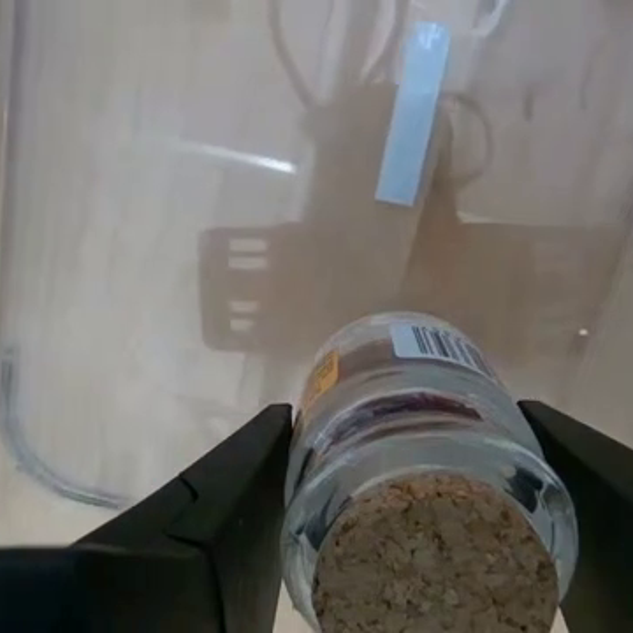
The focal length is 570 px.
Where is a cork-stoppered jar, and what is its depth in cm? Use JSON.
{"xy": [422, 414], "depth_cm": 7.5}
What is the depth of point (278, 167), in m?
0.130
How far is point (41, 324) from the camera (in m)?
0.144
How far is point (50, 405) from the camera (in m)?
0.150
